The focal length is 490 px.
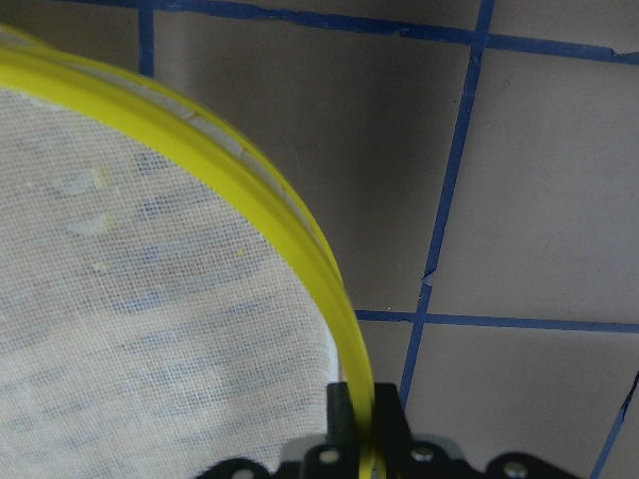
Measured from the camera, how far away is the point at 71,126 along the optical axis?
0.571 feet

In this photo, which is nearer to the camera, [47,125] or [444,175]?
[47,125]

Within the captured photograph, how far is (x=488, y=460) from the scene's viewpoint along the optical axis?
0.528 meters

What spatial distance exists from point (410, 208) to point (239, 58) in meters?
0.176

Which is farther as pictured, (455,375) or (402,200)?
(455,375)

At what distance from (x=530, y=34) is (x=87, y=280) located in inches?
13.19

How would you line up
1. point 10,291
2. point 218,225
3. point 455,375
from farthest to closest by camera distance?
point 455,375 > point 10,291 > point 218,225

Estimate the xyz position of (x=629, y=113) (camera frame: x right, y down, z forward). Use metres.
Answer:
(0.244, -0.100, 0.385)

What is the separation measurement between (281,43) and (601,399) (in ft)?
1.526

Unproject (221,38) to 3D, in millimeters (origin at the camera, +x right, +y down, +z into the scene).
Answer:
(-68, -141, 346)

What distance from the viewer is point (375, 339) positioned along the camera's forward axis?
0.456 meters

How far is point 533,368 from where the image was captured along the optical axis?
1.579 feet

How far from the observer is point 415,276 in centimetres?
43.2

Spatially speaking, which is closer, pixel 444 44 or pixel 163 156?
pixel 163 156

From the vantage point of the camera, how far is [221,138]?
0.130m

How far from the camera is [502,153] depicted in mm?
391

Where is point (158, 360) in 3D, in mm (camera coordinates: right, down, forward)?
(-66, 50, 205)

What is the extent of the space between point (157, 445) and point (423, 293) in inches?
11.13

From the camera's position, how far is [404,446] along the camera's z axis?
0.390 feet

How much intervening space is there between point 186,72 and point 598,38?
30.2cm

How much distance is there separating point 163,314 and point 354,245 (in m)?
0.234

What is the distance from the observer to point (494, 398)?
0.494 m

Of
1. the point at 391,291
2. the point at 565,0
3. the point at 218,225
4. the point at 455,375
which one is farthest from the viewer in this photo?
the point at 455,375
